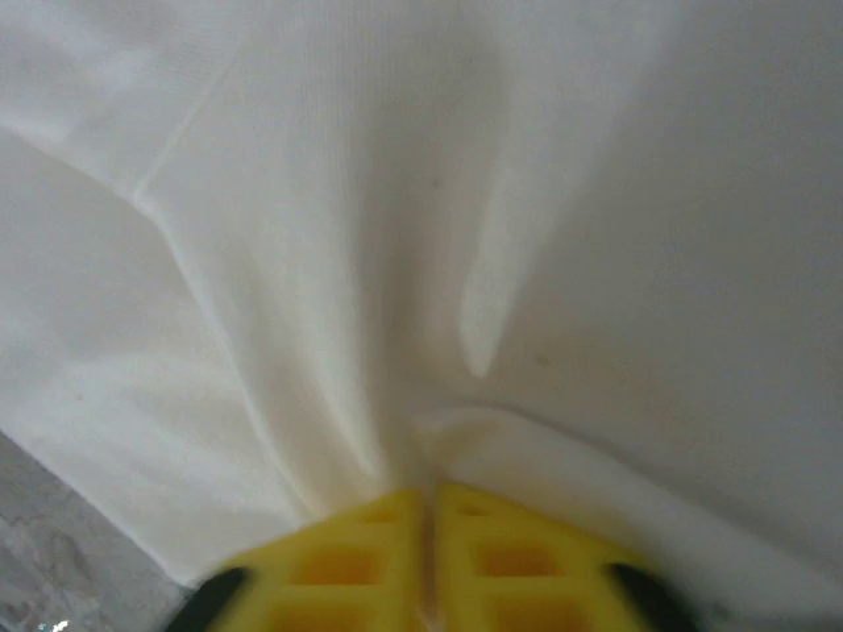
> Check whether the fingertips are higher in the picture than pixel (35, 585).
yes
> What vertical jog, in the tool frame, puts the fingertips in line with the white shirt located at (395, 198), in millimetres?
52 up
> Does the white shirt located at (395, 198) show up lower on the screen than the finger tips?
no
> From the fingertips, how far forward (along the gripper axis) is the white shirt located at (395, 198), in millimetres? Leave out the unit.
21
